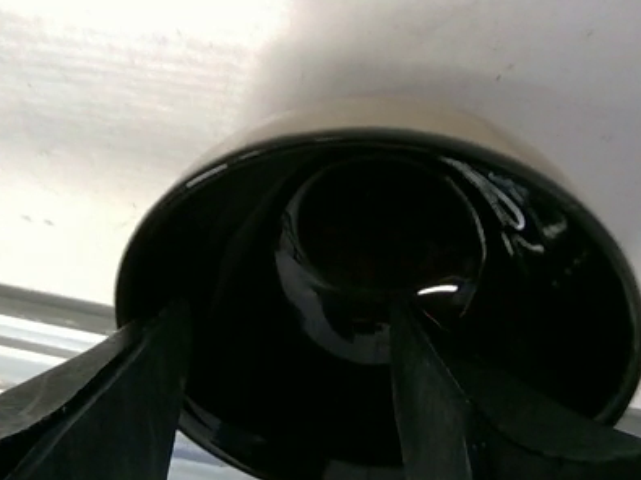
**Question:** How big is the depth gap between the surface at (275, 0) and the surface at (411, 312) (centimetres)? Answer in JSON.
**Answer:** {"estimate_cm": 2.1}

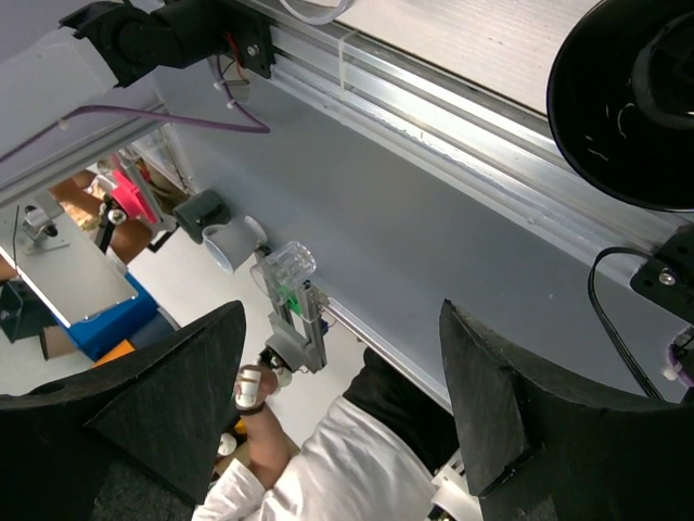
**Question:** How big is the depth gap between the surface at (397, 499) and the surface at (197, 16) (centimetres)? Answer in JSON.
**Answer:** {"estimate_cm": 43.3}

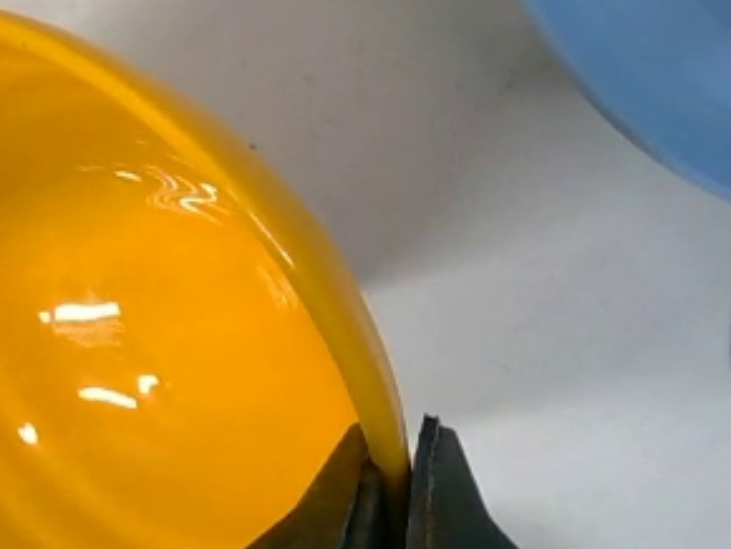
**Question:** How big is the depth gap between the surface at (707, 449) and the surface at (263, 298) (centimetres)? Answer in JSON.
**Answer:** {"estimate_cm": 9.3}

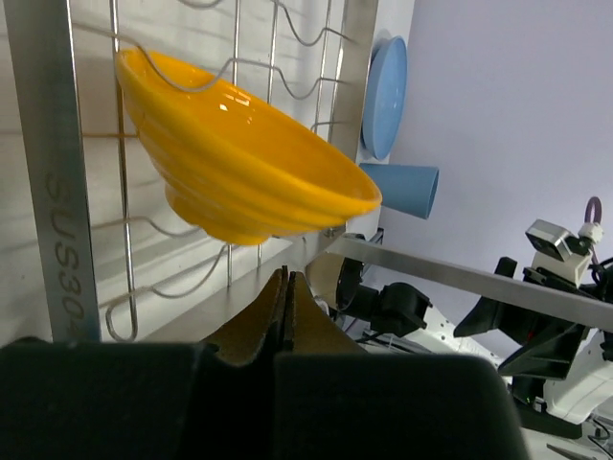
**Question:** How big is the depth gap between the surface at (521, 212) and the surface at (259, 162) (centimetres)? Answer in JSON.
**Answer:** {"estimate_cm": 68.8}

